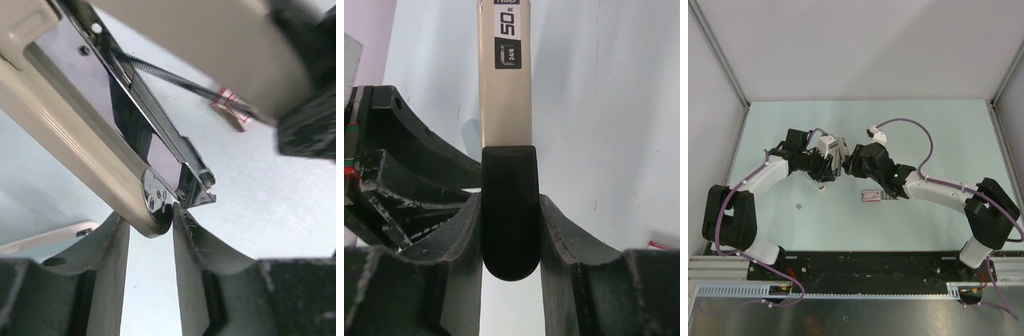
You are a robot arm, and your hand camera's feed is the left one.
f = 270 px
Camera-wise, the metal magazine at (168,144) or the thin spring at (184,83), which is closer? Tell me briefly.
Closer: the metal magazine

Check whether the distance from the camera to the surface at (151,235) exceeds 200 millimeters.
No.

Guess how far the surface at (271,112) is from the lens. Tell me briefly.
Maybe 79 millimeters.

What's the camera's distance to the surface at (78,92)? Tell me briefly.
About 89 millimeters.

Depth estimate for the surface at (303,151), please. Tell me briefly.
That's 81 millimeters.

